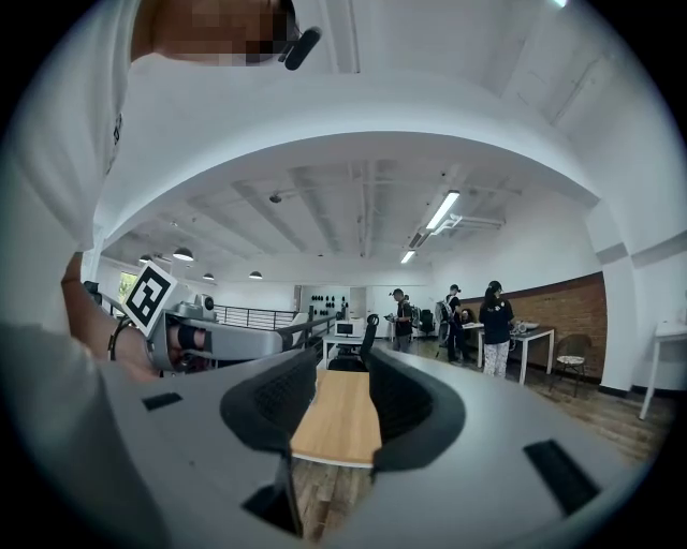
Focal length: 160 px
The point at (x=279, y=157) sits 0.89 m from the camera.
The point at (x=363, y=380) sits 0.96 m from the camera.
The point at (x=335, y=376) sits 1.01 m from the camera.
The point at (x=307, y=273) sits 5.42 m from the camera.
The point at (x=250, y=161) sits 0.89 m from the camera.
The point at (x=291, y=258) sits 5.54 m from the camera.
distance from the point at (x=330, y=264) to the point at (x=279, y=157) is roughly 4.59 m
